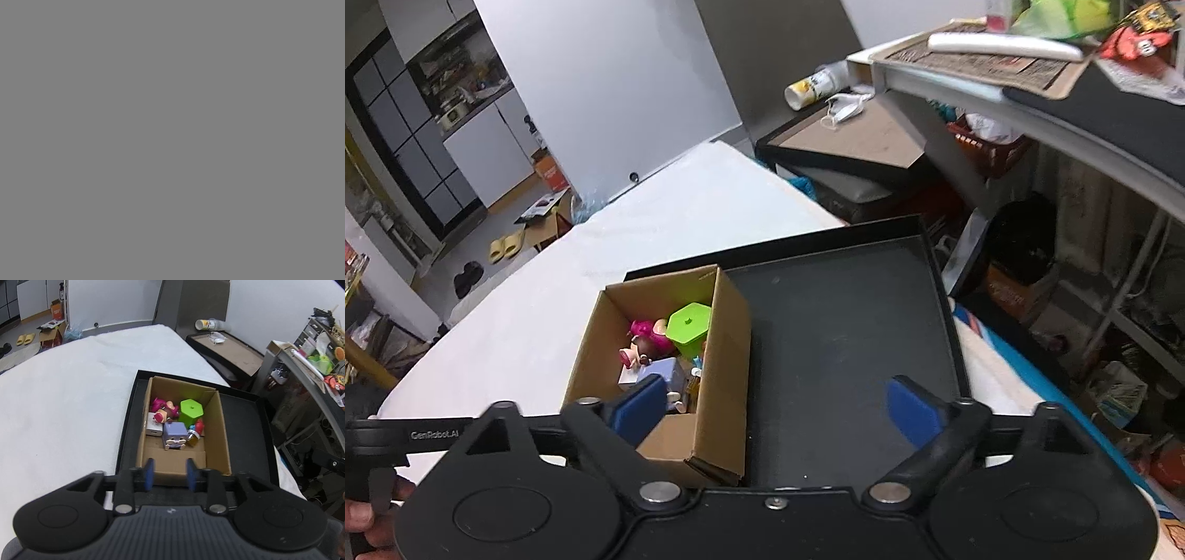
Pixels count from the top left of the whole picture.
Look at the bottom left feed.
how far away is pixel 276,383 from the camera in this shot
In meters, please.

0.580

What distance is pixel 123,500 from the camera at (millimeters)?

65

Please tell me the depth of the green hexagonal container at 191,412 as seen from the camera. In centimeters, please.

35.2

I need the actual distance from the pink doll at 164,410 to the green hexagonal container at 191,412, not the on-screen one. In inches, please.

2.4

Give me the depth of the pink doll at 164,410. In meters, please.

0.345

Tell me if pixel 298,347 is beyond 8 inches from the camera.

Yes

